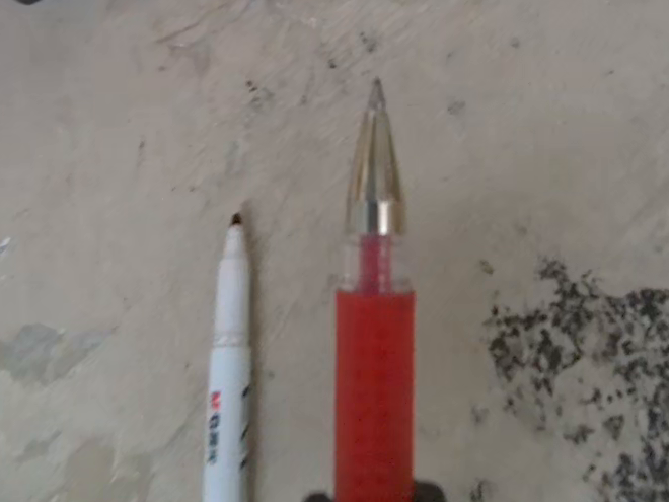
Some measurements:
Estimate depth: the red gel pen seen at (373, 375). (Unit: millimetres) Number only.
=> 86
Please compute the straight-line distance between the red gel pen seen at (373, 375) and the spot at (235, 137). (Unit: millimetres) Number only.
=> 122
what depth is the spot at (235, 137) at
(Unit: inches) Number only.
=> 7.6
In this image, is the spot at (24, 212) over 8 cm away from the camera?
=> yep
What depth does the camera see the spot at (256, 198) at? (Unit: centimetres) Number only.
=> 18.9
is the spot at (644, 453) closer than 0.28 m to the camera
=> yep
